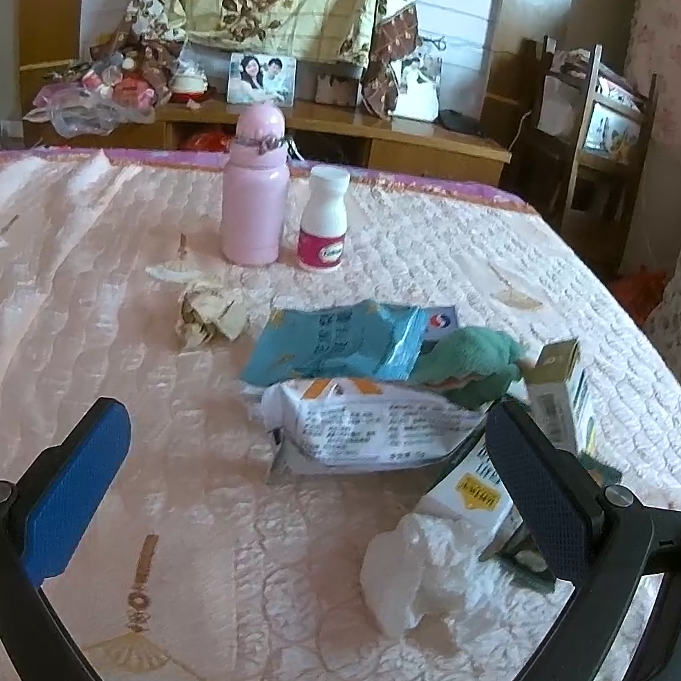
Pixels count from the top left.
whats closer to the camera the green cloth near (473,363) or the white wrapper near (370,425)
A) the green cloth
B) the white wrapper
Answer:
B
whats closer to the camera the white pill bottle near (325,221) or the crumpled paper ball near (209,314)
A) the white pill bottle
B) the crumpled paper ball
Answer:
B
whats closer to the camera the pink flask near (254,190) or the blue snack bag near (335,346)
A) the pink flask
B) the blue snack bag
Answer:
B
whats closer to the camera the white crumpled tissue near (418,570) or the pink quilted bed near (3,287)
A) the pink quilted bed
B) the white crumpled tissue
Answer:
B
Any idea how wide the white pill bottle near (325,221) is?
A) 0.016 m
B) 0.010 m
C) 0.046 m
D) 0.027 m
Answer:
C
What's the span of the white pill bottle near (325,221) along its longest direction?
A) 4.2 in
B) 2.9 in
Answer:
A
